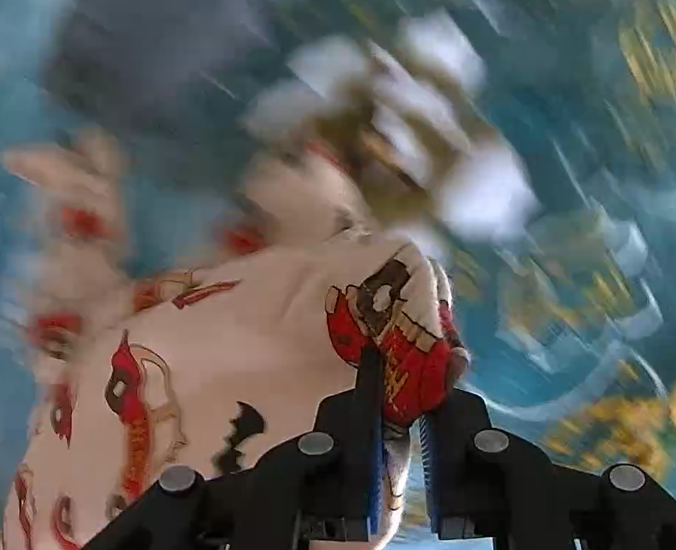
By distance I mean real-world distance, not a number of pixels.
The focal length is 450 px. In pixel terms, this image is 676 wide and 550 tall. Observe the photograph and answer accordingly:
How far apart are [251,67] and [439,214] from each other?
177mm

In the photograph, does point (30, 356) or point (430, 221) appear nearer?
point (430, 221)

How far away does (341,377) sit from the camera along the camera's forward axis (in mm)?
130

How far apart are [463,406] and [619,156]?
0.593 ft

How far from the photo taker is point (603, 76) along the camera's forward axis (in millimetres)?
196

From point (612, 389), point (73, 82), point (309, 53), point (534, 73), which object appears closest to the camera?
point (612, 389)

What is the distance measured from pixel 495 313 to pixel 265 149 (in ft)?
0.572

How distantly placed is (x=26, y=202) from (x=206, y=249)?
12.07 inches

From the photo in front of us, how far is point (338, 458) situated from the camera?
0.075m

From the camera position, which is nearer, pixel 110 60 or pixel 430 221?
pixel 430 221

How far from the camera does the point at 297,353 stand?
14.3 centimetres

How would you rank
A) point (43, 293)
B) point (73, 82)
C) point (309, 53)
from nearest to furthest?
point (309, 53) < point (73, 82) < point (43, 293)

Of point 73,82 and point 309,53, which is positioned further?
point 73,82

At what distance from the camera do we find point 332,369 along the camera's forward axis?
13.4 cm

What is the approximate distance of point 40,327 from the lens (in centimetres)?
37.3

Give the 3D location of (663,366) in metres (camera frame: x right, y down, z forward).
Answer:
(0.165, 0.051, 0.180)

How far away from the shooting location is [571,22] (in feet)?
0.669

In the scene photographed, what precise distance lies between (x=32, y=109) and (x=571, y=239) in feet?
1.947

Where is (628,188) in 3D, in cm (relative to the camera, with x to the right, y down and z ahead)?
(14.9, -4.3, 19.0)

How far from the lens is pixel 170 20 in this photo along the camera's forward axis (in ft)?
0.931

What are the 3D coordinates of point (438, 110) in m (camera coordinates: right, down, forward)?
(0.055, -0.092, 0.233)

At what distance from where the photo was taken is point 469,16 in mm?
230

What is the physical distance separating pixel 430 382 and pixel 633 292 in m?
0.158
